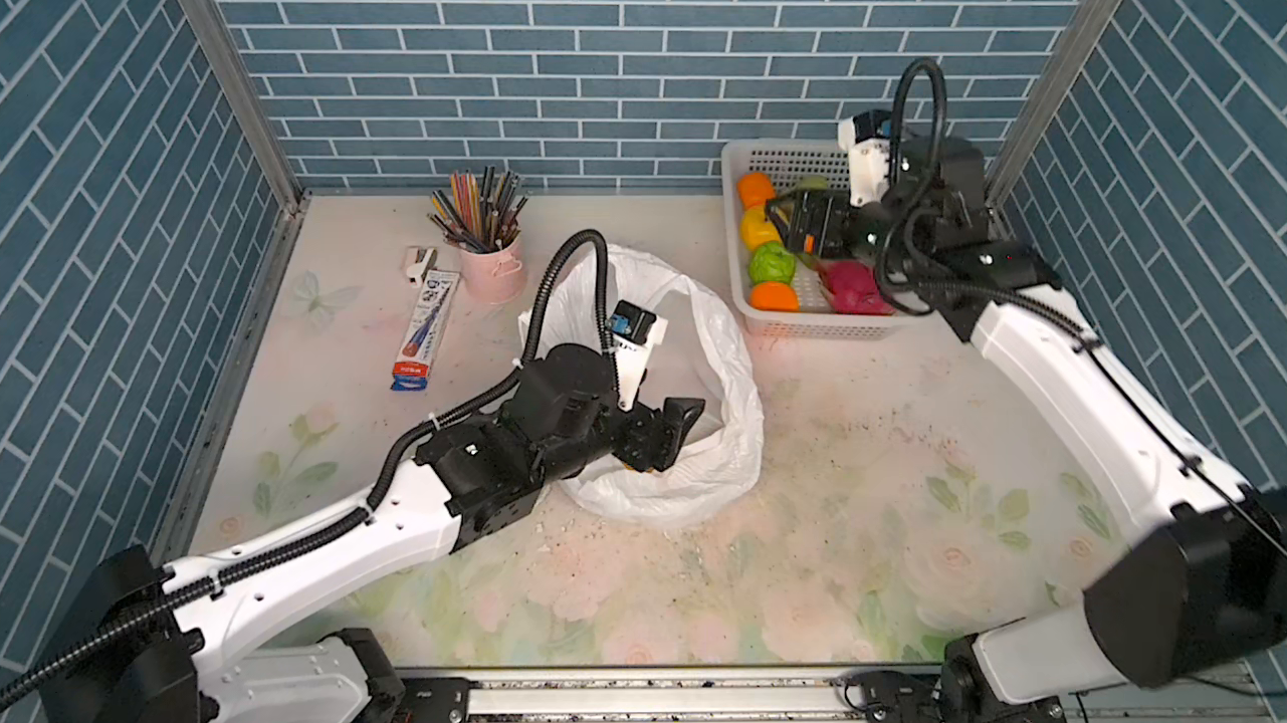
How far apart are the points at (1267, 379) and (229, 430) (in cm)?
119.5
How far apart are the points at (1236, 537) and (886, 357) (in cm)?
56.8
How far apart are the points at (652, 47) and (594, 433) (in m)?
0.621
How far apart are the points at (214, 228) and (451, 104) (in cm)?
38.2
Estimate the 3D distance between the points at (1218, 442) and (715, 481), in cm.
55.4
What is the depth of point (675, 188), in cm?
128.6
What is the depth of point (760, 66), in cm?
108.8
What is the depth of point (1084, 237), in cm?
105.3
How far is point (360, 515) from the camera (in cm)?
49.8
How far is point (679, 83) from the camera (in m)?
1.103
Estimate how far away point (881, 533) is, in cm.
88.3
